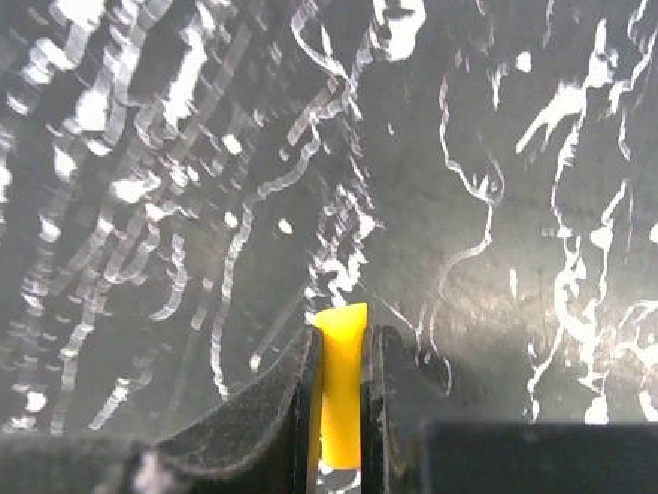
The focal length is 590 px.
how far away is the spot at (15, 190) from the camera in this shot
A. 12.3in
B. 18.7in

A. 12.3in

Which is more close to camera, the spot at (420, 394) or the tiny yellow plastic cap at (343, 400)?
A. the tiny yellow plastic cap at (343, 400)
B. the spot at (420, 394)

B. the spot at (420, 394)

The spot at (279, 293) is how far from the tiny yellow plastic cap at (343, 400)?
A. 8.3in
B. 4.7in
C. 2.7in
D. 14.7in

B. 4.7in

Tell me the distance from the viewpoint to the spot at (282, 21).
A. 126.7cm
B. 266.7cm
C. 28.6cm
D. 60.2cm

C. 28.6cm

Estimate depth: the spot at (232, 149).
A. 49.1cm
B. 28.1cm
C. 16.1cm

B. 28.1cm

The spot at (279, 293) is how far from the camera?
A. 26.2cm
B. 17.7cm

A. 26.2cm

